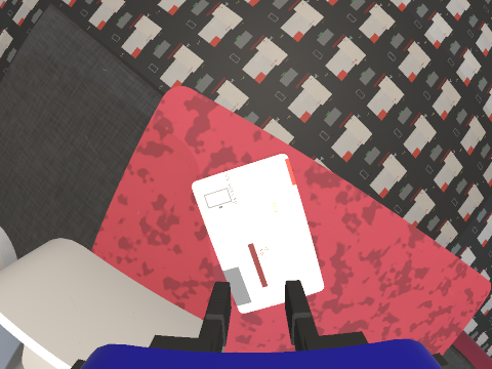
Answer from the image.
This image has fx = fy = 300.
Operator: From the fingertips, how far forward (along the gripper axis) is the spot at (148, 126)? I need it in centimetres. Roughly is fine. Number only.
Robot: 5
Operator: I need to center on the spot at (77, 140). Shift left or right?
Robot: left
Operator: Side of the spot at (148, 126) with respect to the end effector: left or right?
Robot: left
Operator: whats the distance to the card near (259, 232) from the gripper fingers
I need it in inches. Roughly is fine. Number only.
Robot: 2
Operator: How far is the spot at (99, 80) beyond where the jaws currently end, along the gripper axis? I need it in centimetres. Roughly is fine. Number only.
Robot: 5
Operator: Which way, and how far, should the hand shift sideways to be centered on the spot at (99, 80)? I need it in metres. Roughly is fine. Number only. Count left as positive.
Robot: 0.09
